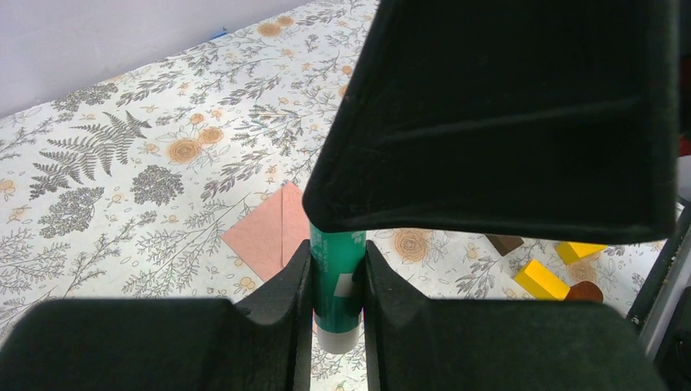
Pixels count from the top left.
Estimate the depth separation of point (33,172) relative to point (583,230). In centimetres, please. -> The gap is 35.0cm.
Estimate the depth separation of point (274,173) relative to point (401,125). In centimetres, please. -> The gap is 38.0cm.
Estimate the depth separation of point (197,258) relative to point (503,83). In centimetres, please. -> The gap is 32.0cm.
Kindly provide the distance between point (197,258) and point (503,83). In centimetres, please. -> Somewhere around 38.3cm.
